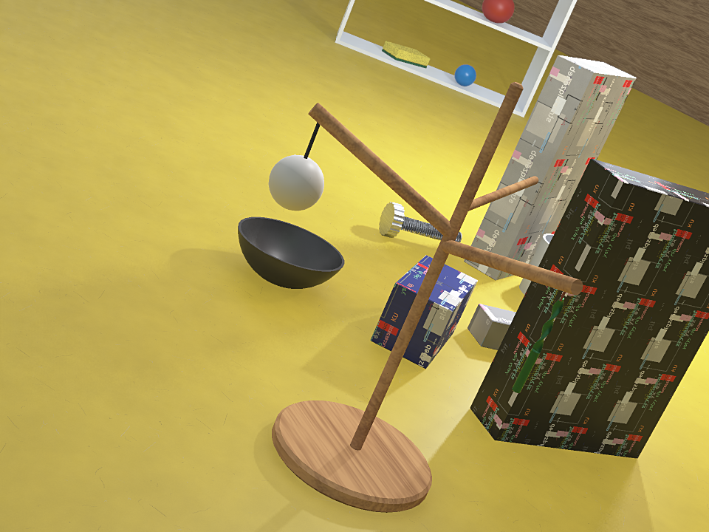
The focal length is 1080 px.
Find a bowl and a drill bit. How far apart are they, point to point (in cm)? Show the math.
Bowl: pixel (288, 250), depth ≈ 125.7 cm
Drill bit: pixel (537, 348), depth ≈ 74.7 cm
Offset across the image ≈ 21.7 cm
Depth offset = 125.7 − 74.7 = 51.0 cm
Distance = √(offset across the image² + depth offset²) = √(21.7² + 51.0²) = 55.4 cm
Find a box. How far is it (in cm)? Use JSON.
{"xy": [552, 157], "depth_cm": 143.7}
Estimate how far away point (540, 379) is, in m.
1.032
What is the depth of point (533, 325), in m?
1.028
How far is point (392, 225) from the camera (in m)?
1.466
